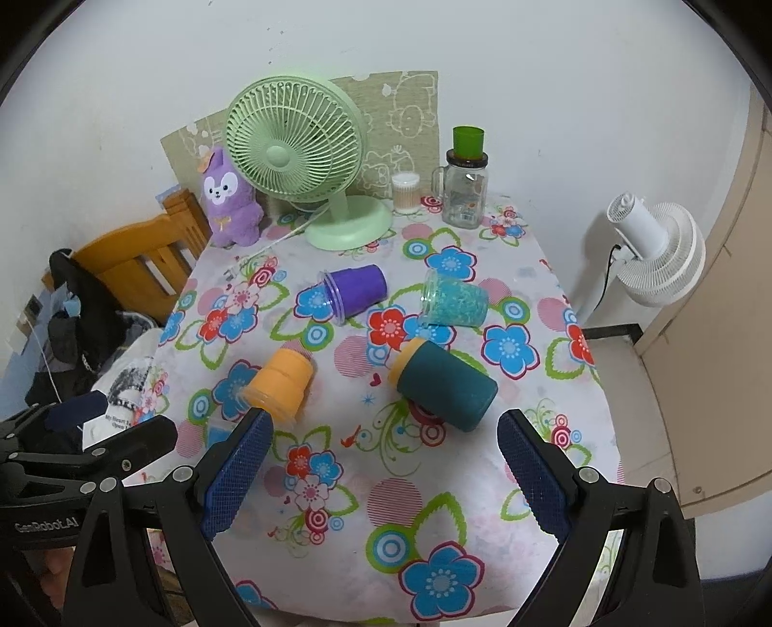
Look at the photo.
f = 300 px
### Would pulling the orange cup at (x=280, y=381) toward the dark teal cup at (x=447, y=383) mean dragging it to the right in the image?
yes

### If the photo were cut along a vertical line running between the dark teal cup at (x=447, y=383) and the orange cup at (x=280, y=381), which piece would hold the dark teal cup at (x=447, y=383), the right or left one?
right

